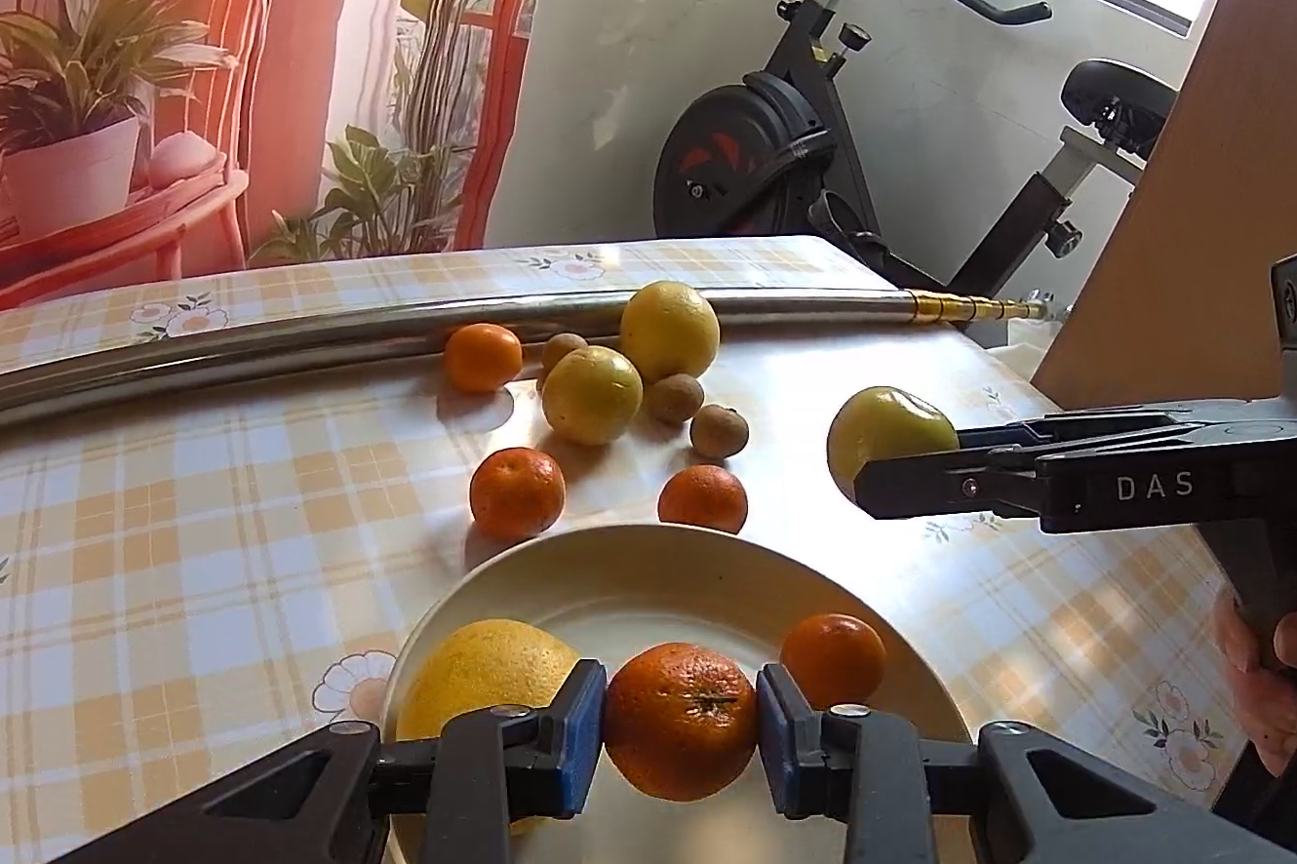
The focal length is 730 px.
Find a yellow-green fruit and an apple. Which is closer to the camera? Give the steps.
Yellow-green fruit: pixel (592, 393), depth ≈ 32.1 cm
Apple: pixel (885, 430), depth ≈ 22.2 cm
Compare the depths: 22.2 < 32.1
Closer to the camera: apple
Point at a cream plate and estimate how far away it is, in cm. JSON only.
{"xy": [650, 586], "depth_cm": 27.3}
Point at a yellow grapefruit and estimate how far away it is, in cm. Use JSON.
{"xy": [487, 676], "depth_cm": 17.3}
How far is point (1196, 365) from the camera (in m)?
0.476
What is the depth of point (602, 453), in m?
0.346
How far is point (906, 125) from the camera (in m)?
1.255
